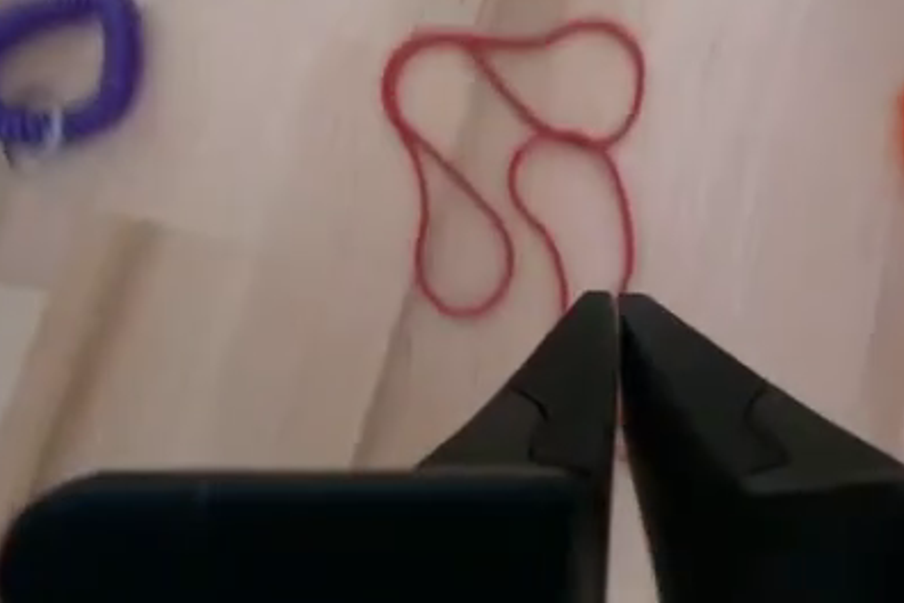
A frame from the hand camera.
If a laser pointer's dot moved from the purple coil to the red strip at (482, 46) on a screen displaying this picture, would it travel left or right?
Options: left | right

right

If each half of the frame held a separate inventory, which half's inventory, right or left, would contain the purple coil?
Options: right | left

left

